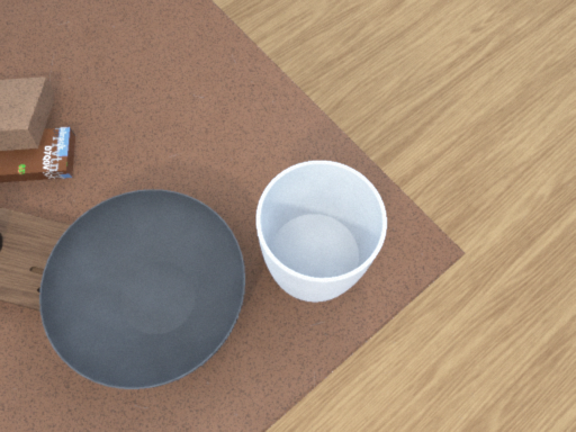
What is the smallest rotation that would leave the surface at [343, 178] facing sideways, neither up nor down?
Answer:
1°.
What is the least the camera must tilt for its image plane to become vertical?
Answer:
68°.
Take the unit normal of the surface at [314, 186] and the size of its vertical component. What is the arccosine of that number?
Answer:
87°.
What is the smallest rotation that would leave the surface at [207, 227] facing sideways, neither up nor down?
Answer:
37°.
